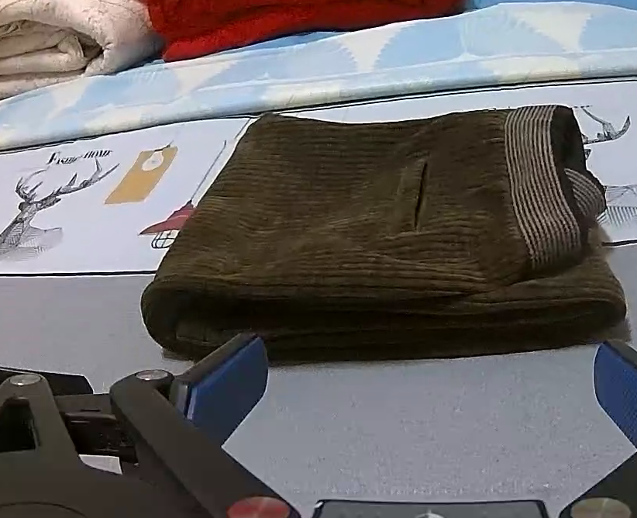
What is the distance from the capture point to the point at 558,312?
33.8 centimetres

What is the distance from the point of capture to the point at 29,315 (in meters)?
0.520

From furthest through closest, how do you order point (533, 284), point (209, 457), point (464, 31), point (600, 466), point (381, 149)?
point (464, 31) > point (381, 149) > point (533, 284) > point (600, 466) > point (209, 457)

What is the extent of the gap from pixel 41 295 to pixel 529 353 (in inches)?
18.12

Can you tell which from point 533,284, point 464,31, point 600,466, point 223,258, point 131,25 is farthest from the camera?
point 131,25

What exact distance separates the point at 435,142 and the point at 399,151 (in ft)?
0.114

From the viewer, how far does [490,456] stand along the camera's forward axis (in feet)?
0.993

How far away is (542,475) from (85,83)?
43.34 inches

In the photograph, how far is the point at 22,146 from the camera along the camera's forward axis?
932mm

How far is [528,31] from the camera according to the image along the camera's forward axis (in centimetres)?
81.1

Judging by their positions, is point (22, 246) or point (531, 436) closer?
point (531, 436)

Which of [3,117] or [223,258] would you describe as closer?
[223,258]

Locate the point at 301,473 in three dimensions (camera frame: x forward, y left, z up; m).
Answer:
(0.328, 0.014, -0.126)

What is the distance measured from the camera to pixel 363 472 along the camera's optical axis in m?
0.318

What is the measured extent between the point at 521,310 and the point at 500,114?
190 mm

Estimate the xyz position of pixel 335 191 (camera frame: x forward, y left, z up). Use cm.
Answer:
(49.3, -1.4, 5.8)

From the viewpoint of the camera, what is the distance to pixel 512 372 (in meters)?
0.345

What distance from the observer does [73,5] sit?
3.399 ft

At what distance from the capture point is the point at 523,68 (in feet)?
2.296

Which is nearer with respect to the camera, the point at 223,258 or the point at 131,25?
the point at 223,258

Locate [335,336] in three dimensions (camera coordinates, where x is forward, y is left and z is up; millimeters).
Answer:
(384, -11, -52)

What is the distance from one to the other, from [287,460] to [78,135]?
2.423ft

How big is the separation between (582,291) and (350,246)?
0.156 metres
